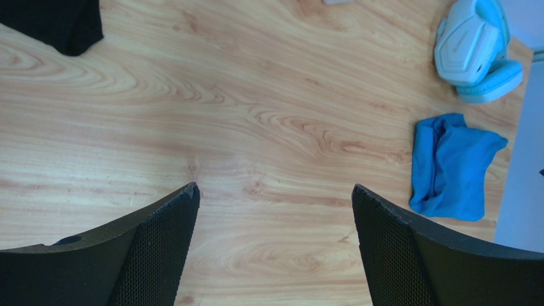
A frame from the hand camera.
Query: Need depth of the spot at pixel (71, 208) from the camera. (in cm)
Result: 29.4
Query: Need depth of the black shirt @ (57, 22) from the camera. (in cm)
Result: 25.5
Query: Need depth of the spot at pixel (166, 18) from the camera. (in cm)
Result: 31.6
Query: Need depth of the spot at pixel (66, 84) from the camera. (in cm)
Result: 28.1
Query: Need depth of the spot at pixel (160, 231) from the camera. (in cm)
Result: 10.1
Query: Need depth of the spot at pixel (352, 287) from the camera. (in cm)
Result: 49.6
